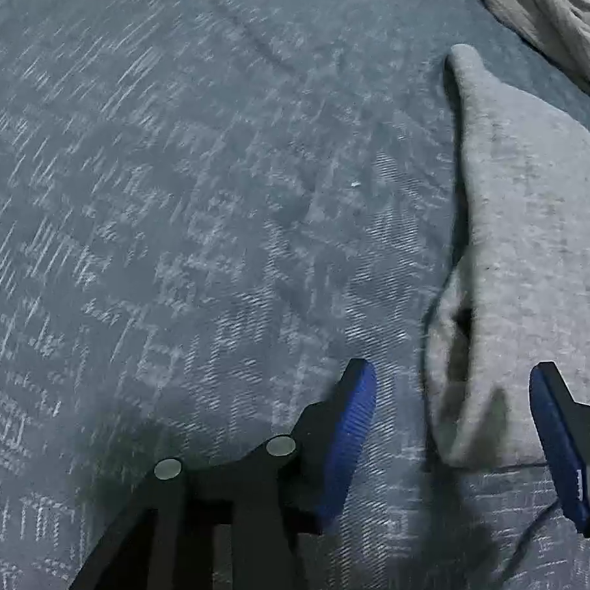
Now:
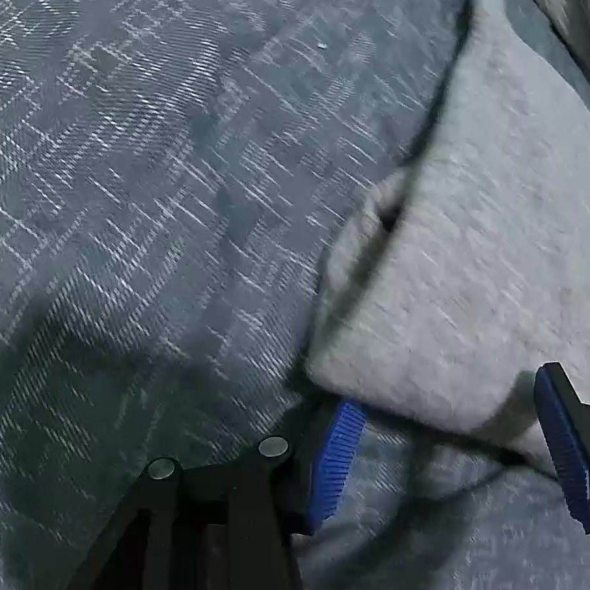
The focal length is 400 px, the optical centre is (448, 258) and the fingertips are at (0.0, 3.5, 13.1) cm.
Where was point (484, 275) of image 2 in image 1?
[543, 349]
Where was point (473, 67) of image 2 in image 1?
[480, 150]
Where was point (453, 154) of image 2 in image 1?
[494, 259]
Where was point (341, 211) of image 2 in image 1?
[420, 320]
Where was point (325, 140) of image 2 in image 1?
[389, 268]
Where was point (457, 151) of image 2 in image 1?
[496, 254]
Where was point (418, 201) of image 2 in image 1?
[482, 313]
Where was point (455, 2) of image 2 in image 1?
[437, 69]
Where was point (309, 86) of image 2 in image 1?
[360, 226]
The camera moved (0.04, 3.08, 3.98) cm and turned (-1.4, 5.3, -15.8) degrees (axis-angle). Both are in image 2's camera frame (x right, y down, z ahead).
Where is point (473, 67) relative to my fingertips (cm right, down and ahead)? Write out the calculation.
Same point in image 1: (480, 150)
Lens distortion: too large to triangulate
Estimated depth ≈ 19.1 cm
Right of the camera ≈ 1.3 cm
Down from the camera ≈ -9.9 cm
From the fingertips = (right, down, depth) - fingertips = (1.3, -9.9, 19.1) - (0.0, 3.5, 13.1) = (1.3, -13.4, 6.0) cm
Is that point where the fingertips would close? no
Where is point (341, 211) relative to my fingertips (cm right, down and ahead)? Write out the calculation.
Same point in image 1: (420, 320)
Lens distortion: small
Without the rotation = (420, 320) rotated by (1.4, -5.3, 15.8) degrees = (368, 296)
Shift in y = 296 - 211 = 85 px
Pixels from centre = 296 - 258 = 38 px
Depth = (focal length * move down - pixels from centre * move ahead) / shift = (400 * 3.08 - 38 * 3.98) / 85 = (1232 - 151.24) / 85 = 1080.76 / 85 = 12.7 cm
Right of the camera = (x - centre x) * depth / focal length = (341 - 448) * 12.7 / 400 = -3.4 cm
Down from the camera = (y - centre y) * depth / focal length = (211 - 258) * 12.7 / 400 = -1.5 cm
From the fingertips = (right, down, depth) - fingertips = (-3.4, -1.5, 12.7) - (0.0, 3.5, 13.1) = (-3.4, -5.0, -0.4) cm
Is that point where the fingertips would close? no
